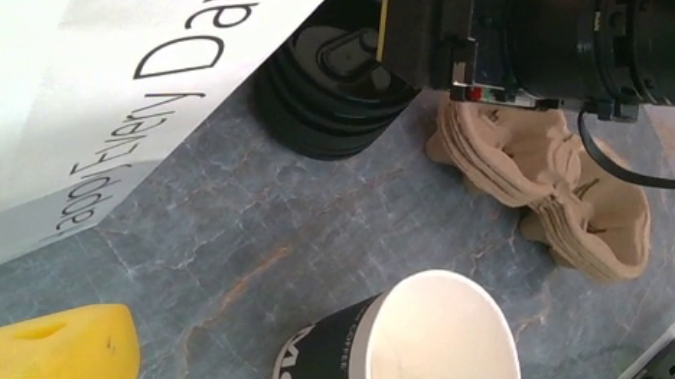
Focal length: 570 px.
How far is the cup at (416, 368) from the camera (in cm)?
29.2
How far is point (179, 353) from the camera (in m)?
0.28
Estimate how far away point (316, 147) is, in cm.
33.3
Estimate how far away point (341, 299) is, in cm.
34.7
